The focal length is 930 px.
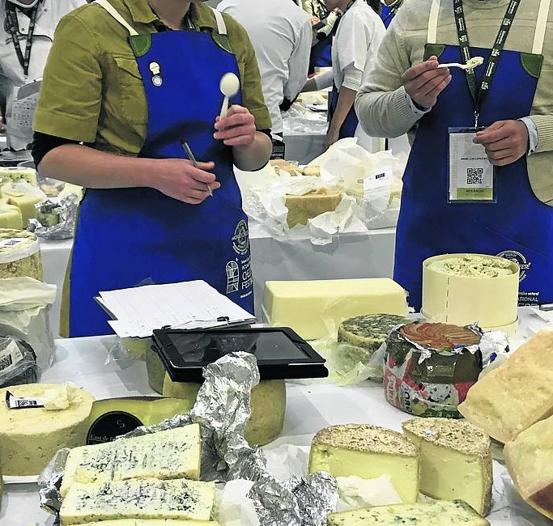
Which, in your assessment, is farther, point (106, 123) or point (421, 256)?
point (421, 256)

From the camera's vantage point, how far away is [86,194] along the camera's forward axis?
2.25 meters

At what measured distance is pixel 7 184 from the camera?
3.35 meters

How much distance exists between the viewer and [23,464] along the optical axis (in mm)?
1375

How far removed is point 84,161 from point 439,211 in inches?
40.6

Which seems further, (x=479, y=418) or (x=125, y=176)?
(x=125, y=176)

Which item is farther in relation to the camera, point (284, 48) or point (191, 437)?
point (284, 48)

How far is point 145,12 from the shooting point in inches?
83.1

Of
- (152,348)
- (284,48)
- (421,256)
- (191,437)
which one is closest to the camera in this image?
(191,437)

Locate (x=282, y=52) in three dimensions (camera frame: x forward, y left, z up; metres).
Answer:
(5.12, -0.03, 1.17)

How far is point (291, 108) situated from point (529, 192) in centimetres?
390

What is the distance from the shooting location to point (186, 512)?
3.62 feet

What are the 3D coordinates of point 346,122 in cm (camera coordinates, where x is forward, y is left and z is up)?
(567, -43, 86)

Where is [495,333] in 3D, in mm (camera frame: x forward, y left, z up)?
(1737, -412, -134)

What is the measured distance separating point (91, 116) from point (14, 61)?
7.23 feet

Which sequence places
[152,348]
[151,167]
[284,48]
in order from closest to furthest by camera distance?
[152,348] → [151,167] → [284,48]

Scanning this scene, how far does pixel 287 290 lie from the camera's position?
6.57 ft

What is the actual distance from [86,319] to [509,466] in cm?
126

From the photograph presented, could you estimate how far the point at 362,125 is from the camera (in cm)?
270

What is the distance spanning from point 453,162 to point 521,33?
0.39m

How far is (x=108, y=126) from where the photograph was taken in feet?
7.02

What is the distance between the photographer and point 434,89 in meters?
2.36

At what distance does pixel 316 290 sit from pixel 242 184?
4.98ft
